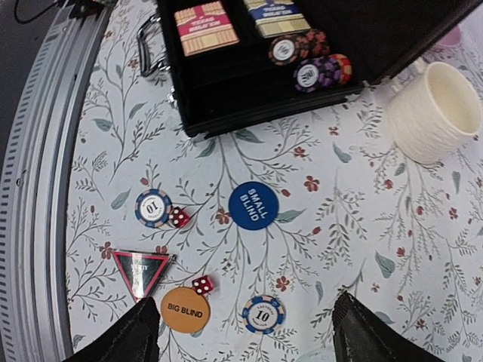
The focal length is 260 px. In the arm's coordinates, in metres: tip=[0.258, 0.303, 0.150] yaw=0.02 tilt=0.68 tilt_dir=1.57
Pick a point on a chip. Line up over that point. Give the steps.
Chip: pixel (264, 313)
Going straight down, the gripper lands at: (242, 270)
Error right in the picture ~ 0.020 m
Error up in the picture ~ -0.042 m
Picture right, in the arm's axes = (cos(yaw), sin(yaw)) = (cos(0.02), sin(0.02)) = (1.000, 0.020)
Picture up, in the arm's axes = (-sin(yaw), cos(yaw)) = (-0.020, 1.000)
Move = error right * picture right + error up * picture up = 0.020 * (1.000, 0.020) + (-0.042) * (-0.020, 1.000) = (0.021, -0.042) m
New position = tip + move = (0.258, 0.303) + (0.021, -0.042) = (0.279, 0.261) m
Length of the move = sqrt(0.021**2 + (-0.042)**2) = 0.047 m
Lined up before the move (within 0.02 m)? 0.047 >= 0.02, so no
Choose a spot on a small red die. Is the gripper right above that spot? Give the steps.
Small red die: pixel (201, 284)
Going straight down, the gripper lands at: (242, 270)
Error right in the picture ~ -0.037 m
Error up in the picture ~ -0.011 m
Picture right, in the arm's axes = (cos(yaw), sin(yaw)) = (cos(0.02), sin(0.02)) = (1.000, 0.020)
Picture up, in the arm's axes = (-sin(yaw), cos(yaw)) = (-0.020, 1.000)
Move = error right * picture right + error up * picture up = -0.037 * (1.000, 0.020) + (-0.011) * (-0.020, 1.000) = (-0.037, -0.012) m
New position = tip + move = (0.258, 0.303) + (-0.037, -0.012) = (0.221, 0.291) m
Length of the move = sqrt((-0.037)**2 + (-0.012)**2) = 0.039 m
Lined up (within 0.02 m)? 0.039 >= 0.02, so no
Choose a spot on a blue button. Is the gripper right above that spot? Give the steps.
Blue button: pixel (252, 203)
Going straight down, the gripper lands at: (242, 270)
Error right in the picture ~ 0.011 m
Error up in the picture ~ 0.066 m
Picture right, in the arm's axes = (cos(yaw), sin(yaw)) = (cos(0.02), sin(0.02)) = (1.000, 0.020)
Picture up, in the arm's axes = (-sin(yaw), cos(yaw)) = (-0.020, 1.000)
Move = error right * picture right + error up * picture up = 0.011 * (1.000, 0.020) + 0.066 * (-0.020, 1.000) = (0.010, 0.066) m
New position = tip + move = (0.258, 0.303) + (0.010, 0.066) = (0.268, 0.369) m
Length of the move = sqrt(0.010**2 + 0.066**2) = 0.067 m
Lined up (within 0.02 m)? 0.067 >= 0.02, so no
